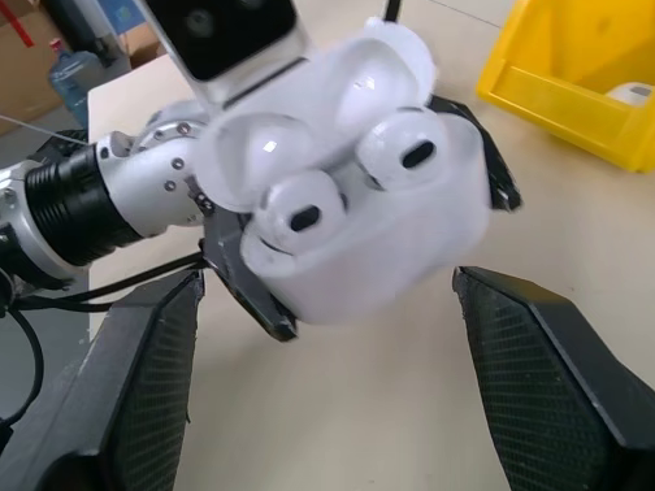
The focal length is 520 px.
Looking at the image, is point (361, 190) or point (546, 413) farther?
point (361, 190)

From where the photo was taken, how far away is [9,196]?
247mm

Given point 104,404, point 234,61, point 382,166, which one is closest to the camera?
point 104,404

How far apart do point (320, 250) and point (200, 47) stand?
8.1 centimetres

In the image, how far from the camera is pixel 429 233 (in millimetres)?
119

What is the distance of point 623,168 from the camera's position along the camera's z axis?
277 millimetres

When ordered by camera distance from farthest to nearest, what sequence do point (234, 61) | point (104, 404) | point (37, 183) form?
1. point (37, 183)
2. point (234, 61)
3. point (104, 404)

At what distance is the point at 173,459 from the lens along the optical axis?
0.250 feet

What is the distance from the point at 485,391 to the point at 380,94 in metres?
0.066

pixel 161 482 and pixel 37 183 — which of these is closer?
pixel 161 482

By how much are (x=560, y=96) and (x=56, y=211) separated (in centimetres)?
28.6

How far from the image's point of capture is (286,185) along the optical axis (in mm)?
112

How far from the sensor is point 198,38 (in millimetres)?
152

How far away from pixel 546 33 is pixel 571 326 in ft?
1.047

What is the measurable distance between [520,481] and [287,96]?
0.087 metres

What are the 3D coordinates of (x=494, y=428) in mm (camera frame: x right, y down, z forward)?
(28, 31, 86)

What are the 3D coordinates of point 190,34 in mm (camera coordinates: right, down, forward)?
(-41, -63, 151)

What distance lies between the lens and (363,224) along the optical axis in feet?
0.380

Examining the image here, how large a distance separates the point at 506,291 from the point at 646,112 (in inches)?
9.36

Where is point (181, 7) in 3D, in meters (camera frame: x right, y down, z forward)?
(-0.042, -0.069, 0.146)

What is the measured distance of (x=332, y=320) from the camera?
5.12 inches

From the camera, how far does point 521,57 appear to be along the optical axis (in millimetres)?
333

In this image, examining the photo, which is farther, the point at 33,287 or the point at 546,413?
the point at 33,287
